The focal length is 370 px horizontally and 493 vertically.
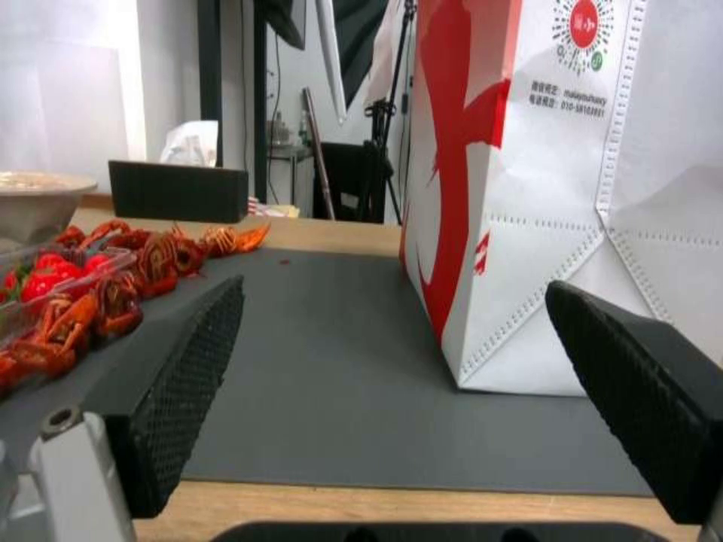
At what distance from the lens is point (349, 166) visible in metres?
2.736

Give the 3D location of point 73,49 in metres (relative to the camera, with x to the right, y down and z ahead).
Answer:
(-0.578, -0.335, 0.722)

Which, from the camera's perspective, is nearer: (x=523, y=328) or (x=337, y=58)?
(x=523, y=328)

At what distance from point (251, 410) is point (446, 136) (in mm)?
215

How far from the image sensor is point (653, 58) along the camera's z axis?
22.9 cm

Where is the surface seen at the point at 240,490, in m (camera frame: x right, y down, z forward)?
(-0.062, 0.083, 0.185)

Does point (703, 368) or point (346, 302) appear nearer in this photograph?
point (703, 368)

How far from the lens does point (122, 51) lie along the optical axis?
0.725 m

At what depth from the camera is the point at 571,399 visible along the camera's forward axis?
26.5 cm

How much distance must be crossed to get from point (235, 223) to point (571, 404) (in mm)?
633

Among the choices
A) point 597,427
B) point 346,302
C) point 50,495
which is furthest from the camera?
point 346,302

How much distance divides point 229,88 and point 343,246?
67.9 centimetres

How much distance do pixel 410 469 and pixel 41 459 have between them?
170 millimetres

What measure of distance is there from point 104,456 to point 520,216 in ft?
0.782

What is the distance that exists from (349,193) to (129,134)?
2.076m

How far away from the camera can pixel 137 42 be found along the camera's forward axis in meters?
0.733

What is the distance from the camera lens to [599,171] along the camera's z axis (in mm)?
243

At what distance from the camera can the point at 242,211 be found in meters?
0.752

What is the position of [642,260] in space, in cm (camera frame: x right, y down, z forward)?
(19.6, -0.6, 25.5)

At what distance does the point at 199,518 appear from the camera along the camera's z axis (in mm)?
170

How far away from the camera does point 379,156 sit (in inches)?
84.04

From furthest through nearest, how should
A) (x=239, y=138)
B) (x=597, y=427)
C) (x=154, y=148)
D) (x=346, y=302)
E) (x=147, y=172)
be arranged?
(x=239, y=138)
(x=154, y=148)
(x=147, y=172)
(x=346, y=302)
(x=597, y=427)

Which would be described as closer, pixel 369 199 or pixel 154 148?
pixel 154 148
